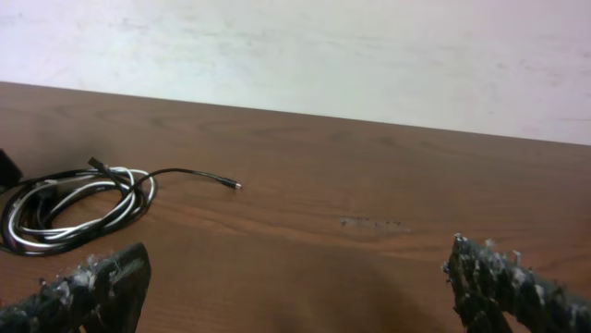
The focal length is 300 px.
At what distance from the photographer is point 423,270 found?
299 mm

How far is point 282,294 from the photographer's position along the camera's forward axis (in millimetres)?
269

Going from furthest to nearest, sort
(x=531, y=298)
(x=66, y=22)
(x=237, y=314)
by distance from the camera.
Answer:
(x=66, y=22), (x=237, y=314), (x=531, y=298)

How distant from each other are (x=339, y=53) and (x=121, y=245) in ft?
1.458

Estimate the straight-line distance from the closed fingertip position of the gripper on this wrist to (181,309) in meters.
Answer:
0.202

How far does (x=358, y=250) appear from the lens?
316 millimetres

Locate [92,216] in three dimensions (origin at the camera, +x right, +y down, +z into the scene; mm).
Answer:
(-225, 58, 334)

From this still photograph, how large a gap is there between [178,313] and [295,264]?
11.2 cm

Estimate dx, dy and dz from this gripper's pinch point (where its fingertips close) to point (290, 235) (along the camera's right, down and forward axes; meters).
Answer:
(-0.002, 0.042, 0.234)

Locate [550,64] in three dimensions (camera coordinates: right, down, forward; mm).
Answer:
(440, -172, 507)

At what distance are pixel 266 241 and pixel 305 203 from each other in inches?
3.09

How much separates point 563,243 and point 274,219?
0.334 meters

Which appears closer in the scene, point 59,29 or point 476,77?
point 476,77

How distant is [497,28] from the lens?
48.8 cm

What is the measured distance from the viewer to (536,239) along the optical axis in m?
0.344

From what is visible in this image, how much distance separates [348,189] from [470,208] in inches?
6.21

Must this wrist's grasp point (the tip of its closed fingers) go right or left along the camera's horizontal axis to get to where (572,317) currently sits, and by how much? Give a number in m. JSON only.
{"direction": "right", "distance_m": 0.052}

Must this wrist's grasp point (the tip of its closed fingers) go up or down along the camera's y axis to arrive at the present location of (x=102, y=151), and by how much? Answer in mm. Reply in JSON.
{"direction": "up", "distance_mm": 56}

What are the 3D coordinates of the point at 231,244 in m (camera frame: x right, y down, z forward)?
(-0.064, 0.083, 0.313)

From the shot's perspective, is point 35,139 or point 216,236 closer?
point 216,236

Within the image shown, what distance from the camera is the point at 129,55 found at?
23.05 inches

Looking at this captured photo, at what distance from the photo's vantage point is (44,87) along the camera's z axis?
65.3 centimetres

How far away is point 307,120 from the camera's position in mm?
583

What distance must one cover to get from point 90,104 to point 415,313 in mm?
649

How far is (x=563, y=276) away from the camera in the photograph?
0.302m

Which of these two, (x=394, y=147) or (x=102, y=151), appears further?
(x=394, y=147)

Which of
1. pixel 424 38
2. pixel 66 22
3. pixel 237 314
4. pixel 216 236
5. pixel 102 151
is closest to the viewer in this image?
pixel 237 314
